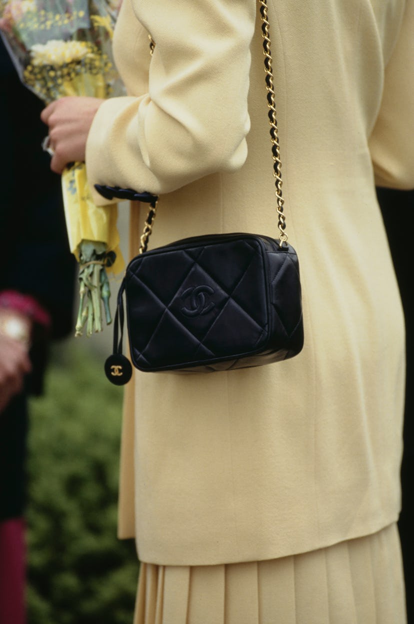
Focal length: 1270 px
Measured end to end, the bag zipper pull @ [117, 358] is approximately twelve centimetres.
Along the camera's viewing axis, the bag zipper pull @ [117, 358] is one hundred forty-five centimetres out.
